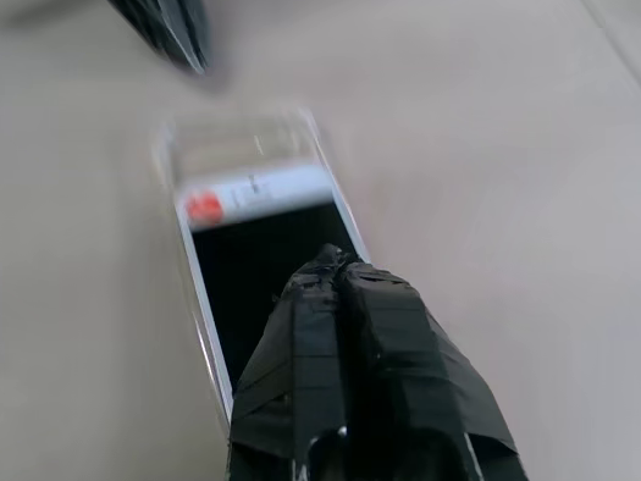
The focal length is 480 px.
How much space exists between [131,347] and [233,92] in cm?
10.6

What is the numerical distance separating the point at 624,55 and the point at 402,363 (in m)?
0.237

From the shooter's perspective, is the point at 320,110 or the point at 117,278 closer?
the point at 117,278

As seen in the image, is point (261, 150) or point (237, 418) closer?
point (237, 418)

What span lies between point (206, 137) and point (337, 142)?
2.00 inches

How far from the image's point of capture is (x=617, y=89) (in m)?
0.221

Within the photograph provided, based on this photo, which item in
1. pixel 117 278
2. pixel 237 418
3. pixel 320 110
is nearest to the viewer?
pixel 237 418

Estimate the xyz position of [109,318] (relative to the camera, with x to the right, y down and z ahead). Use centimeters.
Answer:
(-6.7, 2.5, 14.9)

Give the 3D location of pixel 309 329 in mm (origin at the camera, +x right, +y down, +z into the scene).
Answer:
(-2, 12, 67)

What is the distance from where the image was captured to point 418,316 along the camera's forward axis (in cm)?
6.9

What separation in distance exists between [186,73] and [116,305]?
98mm

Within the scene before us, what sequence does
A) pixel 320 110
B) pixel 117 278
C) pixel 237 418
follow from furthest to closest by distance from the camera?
pixel 320 110, pixel 117 278, pixel 237 418

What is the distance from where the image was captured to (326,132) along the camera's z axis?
191 millimetres

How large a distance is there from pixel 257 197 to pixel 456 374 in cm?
11.8

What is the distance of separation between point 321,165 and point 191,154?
0.049 metres

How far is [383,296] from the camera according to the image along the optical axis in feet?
0.238

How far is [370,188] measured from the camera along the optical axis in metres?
0.186

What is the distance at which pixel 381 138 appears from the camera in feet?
0.635

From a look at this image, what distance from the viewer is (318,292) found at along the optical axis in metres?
0.077

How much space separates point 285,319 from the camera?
0.232 feet

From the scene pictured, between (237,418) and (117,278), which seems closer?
(237,418)

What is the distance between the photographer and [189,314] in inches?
6.13

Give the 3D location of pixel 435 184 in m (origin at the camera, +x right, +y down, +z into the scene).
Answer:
(0.044, -0.021, 0.189)
